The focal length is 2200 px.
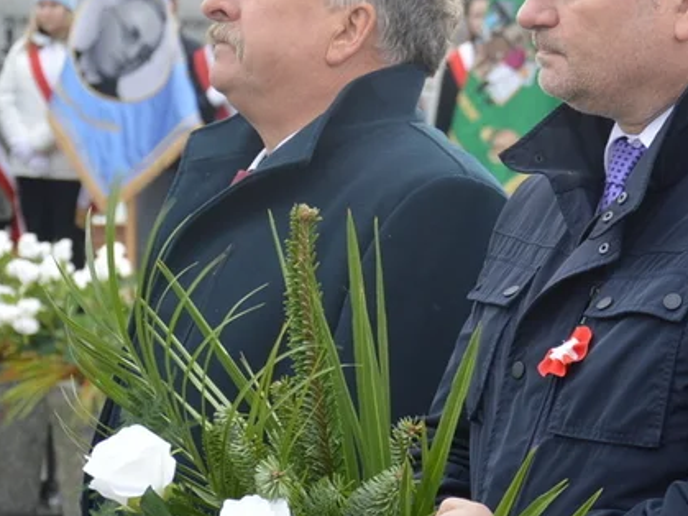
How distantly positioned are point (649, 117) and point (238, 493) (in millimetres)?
844

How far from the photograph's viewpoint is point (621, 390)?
2.81 meters

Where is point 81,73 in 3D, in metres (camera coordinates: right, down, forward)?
(-1.55, -1.09, 13.29)

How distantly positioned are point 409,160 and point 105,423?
0.73 meters

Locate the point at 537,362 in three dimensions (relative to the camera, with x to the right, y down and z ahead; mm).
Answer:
(261, 141, 2968)

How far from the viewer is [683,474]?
9.20ft

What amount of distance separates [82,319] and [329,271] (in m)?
0.80

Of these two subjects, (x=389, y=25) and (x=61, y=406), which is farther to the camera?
(x=61, y=406)

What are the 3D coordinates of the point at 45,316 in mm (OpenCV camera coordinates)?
(-1113, 220, 8382)

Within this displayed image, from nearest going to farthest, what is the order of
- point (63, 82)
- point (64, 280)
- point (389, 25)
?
point (64, 280) < point (389, 25) < point (63, 82)

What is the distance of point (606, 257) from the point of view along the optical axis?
9.60 feet

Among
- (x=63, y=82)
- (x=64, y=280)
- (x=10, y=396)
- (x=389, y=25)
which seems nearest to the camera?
(x=64, y=280)

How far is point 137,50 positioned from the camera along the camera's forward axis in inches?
524

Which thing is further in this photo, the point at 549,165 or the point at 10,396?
the point at 10,396

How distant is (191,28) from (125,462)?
24563 millimetres

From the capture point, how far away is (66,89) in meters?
13.3

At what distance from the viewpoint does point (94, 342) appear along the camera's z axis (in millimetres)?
2803

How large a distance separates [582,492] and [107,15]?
35.6ft

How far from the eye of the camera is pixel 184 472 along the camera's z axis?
8.97ft

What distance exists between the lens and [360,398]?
2644 millimetres

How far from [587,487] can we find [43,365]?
5.29 m

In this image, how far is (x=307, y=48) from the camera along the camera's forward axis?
386cm

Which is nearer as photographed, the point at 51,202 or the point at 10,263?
the point at 10,263
